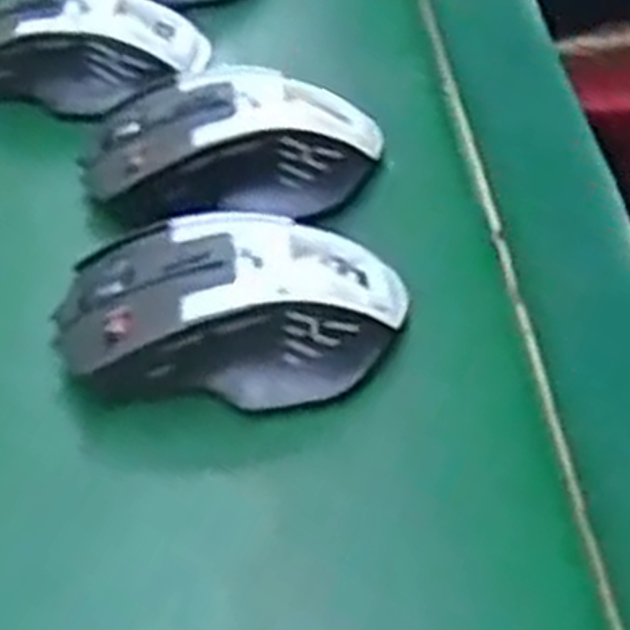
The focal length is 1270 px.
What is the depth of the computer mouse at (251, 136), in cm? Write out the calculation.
Edge pixels: (82, 160), (383, 147)
True size ≈ 12.0 cm
Size in pixels = √((383 − 82)² + (160 − 147)²) = 301 px
Distance from the camera = focal length × true size ÷ size in pixels = 1270 × 12.0 ÷ 301 = 50.6 cm
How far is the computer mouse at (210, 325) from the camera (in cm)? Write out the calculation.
Edge pixels: (59, 303), (404, 329)
True size ≈ 11.7 cm
Size in pixels = √((404 − 59)² + (329 − 303)²) = 346 px
Distance from the camera = focal length × true size ÷ size in pixels = 1270 × 11.7 ÷ 346 = 42.9 cm
